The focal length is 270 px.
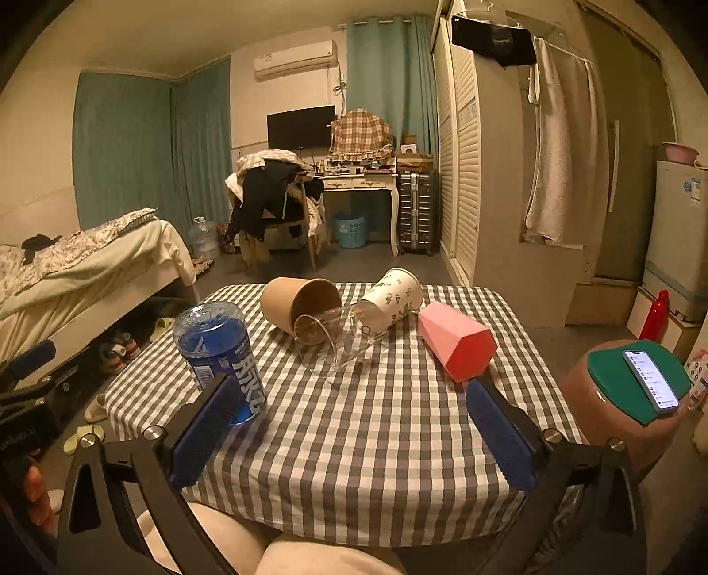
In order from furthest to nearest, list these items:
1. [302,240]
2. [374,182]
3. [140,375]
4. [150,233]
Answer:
1. [302,240]
2. [374,182]
3. [150,233]
4. [140,375]

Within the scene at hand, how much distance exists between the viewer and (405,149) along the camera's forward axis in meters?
2.279

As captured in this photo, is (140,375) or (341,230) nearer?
(140,375)

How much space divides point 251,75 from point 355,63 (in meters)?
1.224

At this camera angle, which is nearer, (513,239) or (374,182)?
(513,239)

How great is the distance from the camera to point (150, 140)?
224.2cm

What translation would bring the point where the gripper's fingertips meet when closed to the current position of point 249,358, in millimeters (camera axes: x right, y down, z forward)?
(-98, 20, 104)

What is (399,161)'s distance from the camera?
6.905ft

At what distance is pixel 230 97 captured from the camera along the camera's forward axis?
236.2cm

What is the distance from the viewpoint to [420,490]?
0.168 meters

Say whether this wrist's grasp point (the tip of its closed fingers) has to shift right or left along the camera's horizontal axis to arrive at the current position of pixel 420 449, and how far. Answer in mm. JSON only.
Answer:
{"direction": "right", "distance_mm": 56}

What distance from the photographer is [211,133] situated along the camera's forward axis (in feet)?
8.570

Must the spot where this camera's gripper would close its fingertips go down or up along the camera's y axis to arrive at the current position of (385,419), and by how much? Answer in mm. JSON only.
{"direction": "down", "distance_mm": 80}

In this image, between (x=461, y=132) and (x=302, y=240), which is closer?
(x=461, y=132)

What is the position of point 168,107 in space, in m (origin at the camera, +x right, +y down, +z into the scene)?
(-2.465, -2.513, 2.302)

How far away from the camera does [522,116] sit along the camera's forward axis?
0.812 metres

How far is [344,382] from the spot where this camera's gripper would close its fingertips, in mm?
173

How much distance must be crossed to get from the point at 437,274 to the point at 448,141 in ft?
3.509

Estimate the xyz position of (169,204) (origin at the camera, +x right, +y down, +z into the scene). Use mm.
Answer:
(-2442, -1219, 2841)

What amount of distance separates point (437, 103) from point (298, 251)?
1.983m

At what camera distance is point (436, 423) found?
229 millimetres

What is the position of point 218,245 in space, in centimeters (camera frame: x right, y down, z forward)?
(-145.4, -54.9, 262.4)

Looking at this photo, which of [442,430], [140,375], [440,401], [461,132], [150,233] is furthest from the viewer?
[461,132]

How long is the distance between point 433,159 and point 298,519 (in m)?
2.721

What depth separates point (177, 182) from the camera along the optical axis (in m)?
2.869

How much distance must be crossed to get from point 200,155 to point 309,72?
1.727 metres

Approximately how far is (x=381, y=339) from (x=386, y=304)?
47mm
